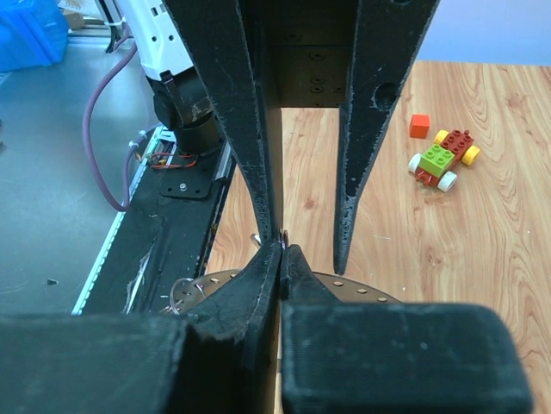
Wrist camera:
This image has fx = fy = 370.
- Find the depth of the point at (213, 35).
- It's about 10.3 centimetres away.
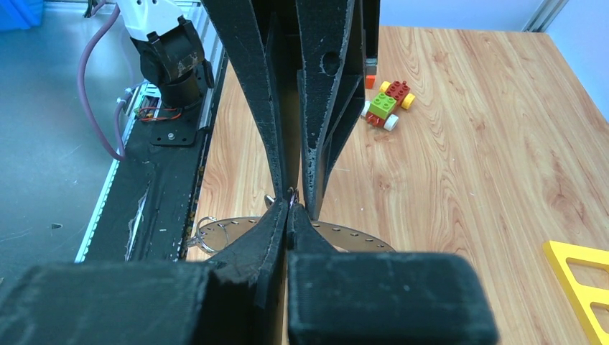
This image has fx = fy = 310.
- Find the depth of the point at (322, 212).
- It's about 44.2 centimetres away.
